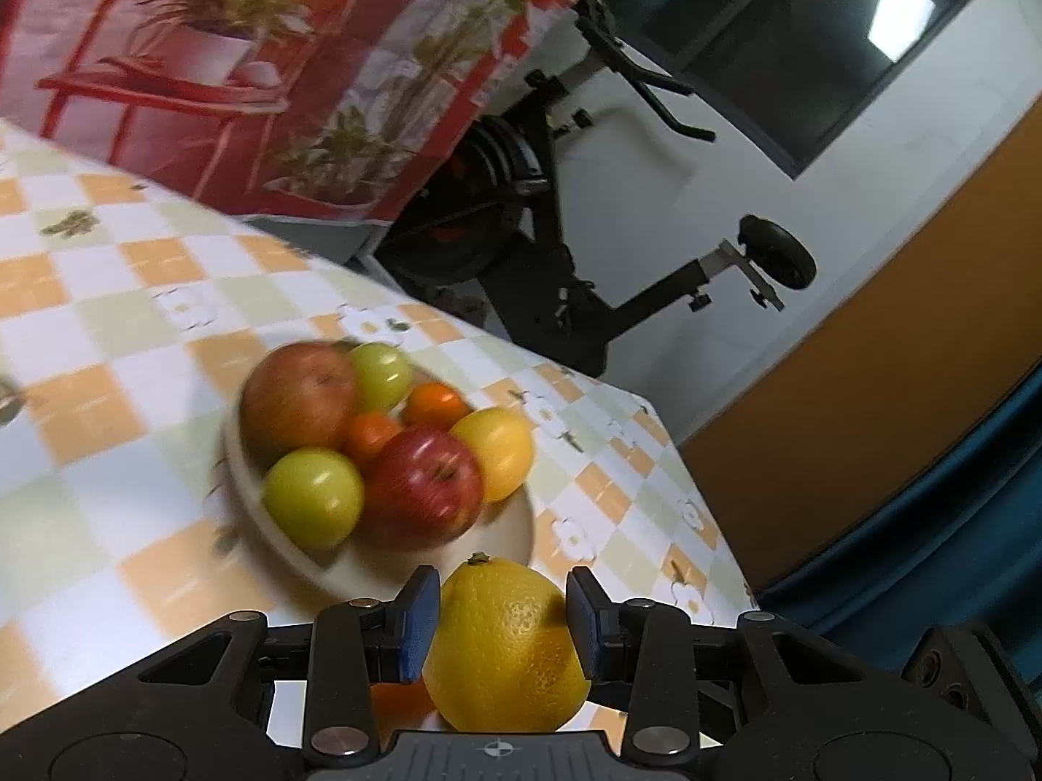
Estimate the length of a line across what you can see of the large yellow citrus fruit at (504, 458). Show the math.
Physical size ~ 5.3 cm
Edge pixels: (482, 410), (518, 487)
Size in the image = sqrt((518 - 482)**2 + (487 - 410)**2) = 85 px
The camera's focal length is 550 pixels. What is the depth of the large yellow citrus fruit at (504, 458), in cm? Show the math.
Distance = focal length * physical size / size in the image = 550 * 5.3 / 85 = 34.3 cm
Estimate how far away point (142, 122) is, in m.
0.566
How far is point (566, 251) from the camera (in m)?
1.101
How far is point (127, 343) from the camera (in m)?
0.256
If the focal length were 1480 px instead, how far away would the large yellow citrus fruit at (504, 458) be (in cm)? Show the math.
Distance = focal length * physical size / size in the image = 1480 * 5.3 / 85 = 92.3 cm
